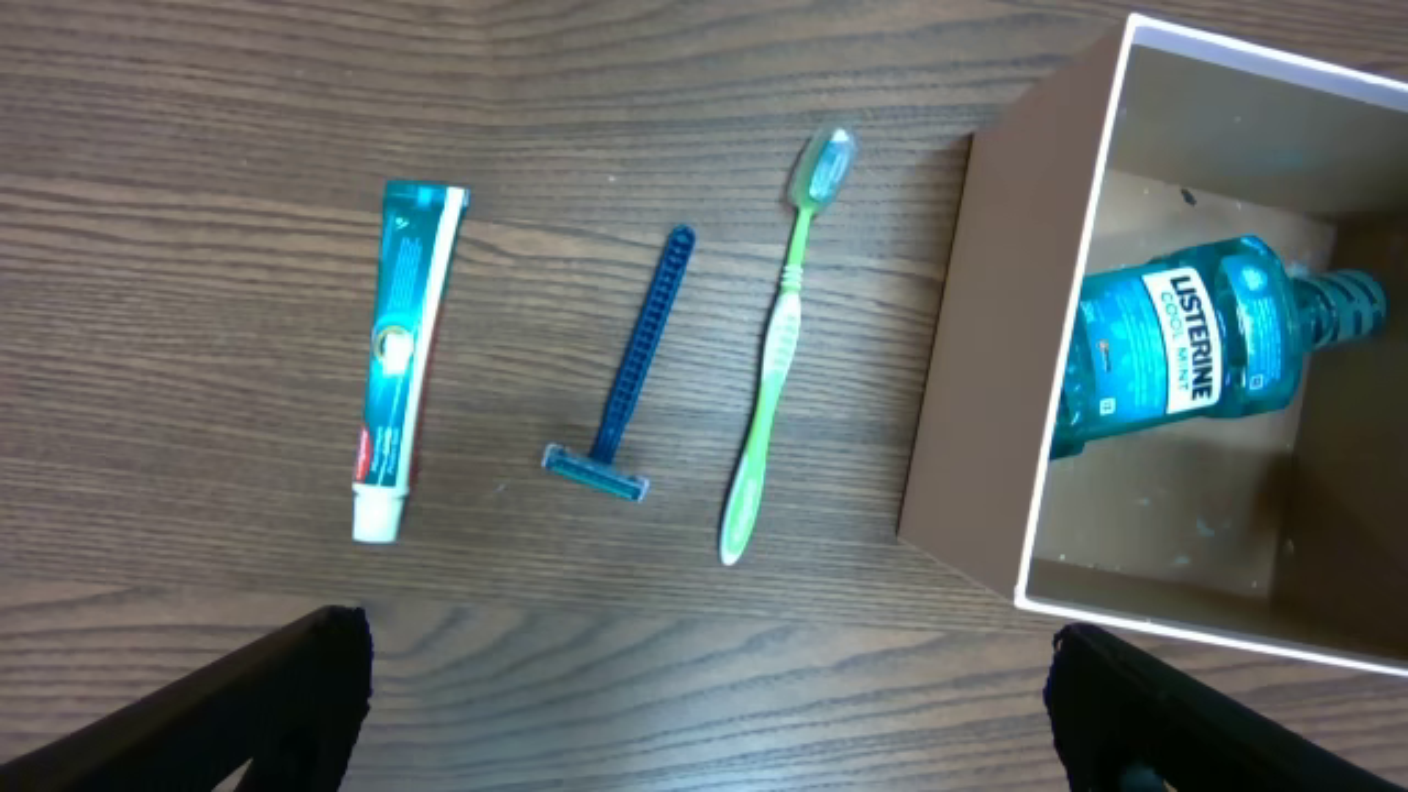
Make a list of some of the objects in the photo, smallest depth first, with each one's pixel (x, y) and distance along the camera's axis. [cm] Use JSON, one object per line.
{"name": "blue mouthwash bottle", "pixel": [1217, 328], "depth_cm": 28.3}
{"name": "toothpaste tube", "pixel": [421, 221], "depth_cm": 28.5}
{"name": "green toothbrush", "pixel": [821, 168], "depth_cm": 29.1}
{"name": "cardboard box", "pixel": [1285, 533], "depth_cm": 32.7}

